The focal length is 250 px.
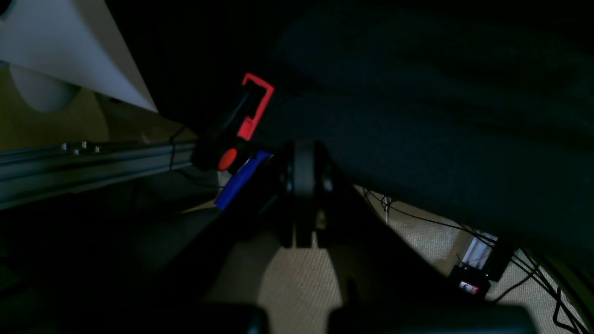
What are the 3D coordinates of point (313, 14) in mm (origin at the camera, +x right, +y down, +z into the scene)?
(10, -124, 200)

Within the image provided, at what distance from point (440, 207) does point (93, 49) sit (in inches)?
16.88

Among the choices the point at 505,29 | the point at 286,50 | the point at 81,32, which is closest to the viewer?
the point at 505,29

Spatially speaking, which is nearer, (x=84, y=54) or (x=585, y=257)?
(x=585, y=257)

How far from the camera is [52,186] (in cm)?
42.2

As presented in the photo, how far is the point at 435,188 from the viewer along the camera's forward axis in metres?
0.193

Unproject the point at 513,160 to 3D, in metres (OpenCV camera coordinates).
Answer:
(0.144, -0.006, 0.170)

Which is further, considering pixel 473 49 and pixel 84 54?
pixel 84 54

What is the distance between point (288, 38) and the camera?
0.693 feet

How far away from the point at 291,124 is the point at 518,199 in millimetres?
179

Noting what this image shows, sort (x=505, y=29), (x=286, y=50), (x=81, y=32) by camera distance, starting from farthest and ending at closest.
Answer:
(x=81, y=32)
(x=286, y=50)
(x=505, y=29)

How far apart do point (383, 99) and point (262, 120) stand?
109mm

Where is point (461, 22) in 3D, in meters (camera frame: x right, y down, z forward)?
(0.107, -0.098, 0.167)

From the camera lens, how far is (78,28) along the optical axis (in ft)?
1.041

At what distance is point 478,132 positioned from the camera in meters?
0.175

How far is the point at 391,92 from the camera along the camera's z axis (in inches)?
7.55

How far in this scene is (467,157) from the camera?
18.1cm

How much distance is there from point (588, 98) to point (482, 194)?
8.2 centimetres

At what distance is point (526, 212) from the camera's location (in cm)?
17.2

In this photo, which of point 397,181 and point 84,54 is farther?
point 84,54

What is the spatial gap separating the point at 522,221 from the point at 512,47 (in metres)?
0.118

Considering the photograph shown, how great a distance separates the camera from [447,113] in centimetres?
18.1

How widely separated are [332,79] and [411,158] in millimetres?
90
